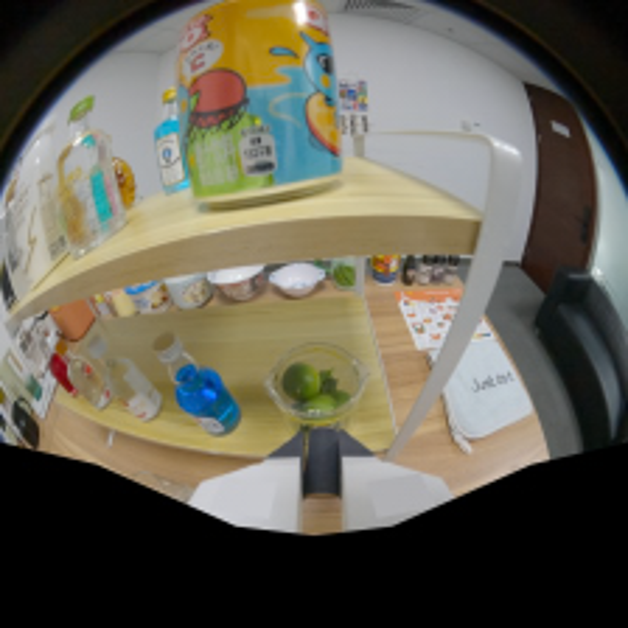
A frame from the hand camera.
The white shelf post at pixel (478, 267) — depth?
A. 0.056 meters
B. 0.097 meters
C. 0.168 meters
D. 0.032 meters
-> A
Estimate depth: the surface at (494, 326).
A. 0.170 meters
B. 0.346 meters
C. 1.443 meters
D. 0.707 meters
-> C
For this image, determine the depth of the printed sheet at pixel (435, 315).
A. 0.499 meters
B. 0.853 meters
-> A
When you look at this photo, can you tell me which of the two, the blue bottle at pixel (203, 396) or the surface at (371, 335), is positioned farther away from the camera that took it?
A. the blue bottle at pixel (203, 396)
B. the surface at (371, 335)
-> B
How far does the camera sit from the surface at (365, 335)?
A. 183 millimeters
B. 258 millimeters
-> B
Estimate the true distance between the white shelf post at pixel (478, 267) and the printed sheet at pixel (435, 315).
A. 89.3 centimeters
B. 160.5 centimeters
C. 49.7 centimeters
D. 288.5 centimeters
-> C
